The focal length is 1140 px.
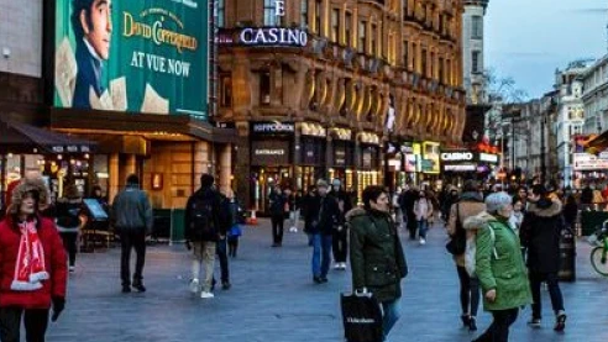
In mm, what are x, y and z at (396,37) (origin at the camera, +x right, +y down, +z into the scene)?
(5795, -8383, 71383)

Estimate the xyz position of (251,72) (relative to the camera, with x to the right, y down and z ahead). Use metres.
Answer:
(-2.47, -4.68, 54.21)

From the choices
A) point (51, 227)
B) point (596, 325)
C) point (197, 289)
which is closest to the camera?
point (51, 227)

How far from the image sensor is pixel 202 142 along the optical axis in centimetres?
4168

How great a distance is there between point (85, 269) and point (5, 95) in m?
10.6

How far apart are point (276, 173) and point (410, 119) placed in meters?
22.0

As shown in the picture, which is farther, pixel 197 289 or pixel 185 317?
pixel 197 289

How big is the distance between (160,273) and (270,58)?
106ft

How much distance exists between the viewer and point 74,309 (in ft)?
51.8

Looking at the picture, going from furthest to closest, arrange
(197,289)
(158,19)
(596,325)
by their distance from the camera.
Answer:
(158,19), (197,289), (596,325)

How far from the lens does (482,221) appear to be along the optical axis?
10617 millimetres

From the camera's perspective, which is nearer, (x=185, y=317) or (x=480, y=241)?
(x=480, y=241)

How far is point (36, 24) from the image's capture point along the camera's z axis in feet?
109

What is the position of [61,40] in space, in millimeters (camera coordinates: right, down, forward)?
(-7079, -3829, 33772)

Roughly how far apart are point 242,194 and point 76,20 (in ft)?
64.3

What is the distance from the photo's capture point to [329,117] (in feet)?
192

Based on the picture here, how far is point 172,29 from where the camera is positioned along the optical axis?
130 feet

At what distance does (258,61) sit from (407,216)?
61.6ft

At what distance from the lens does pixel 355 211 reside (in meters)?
10.8

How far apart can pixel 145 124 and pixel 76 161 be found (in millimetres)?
2477

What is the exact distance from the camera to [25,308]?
337 inches

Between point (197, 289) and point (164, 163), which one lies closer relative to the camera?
point (197, 289)

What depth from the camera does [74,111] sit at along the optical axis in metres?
33.6
